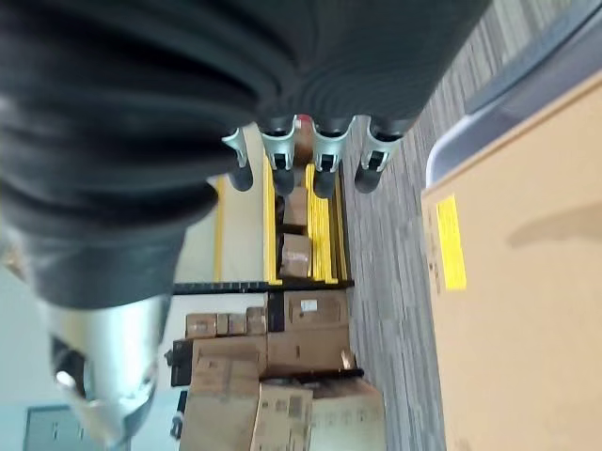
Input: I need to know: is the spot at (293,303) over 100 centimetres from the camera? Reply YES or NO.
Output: YES.
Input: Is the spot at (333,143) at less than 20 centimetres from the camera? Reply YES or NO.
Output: YES.
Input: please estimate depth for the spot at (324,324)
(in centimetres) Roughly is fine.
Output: About 181 centimetres.
